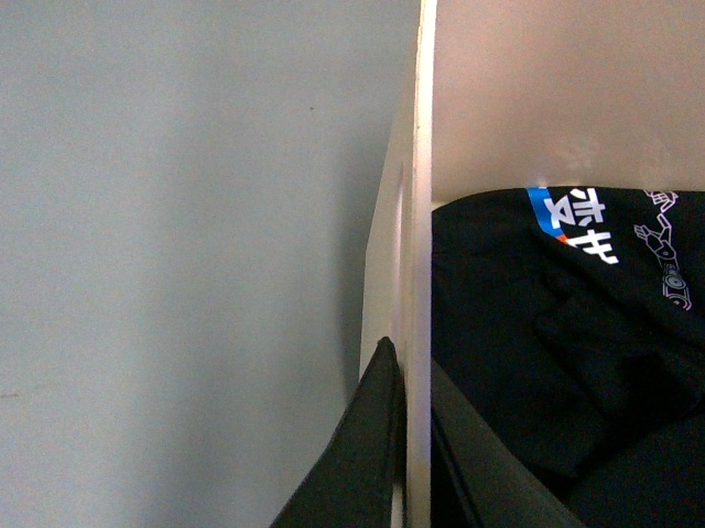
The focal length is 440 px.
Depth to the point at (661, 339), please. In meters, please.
About 0.265 m.
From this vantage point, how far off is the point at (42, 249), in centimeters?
About 36.1 cm.
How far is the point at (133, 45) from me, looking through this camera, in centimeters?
About 44.2 cm.
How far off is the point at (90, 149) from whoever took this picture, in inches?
About 15.6 in.
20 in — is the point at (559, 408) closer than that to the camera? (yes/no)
Yes.
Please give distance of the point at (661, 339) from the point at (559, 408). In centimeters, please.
About 7.7 cm.
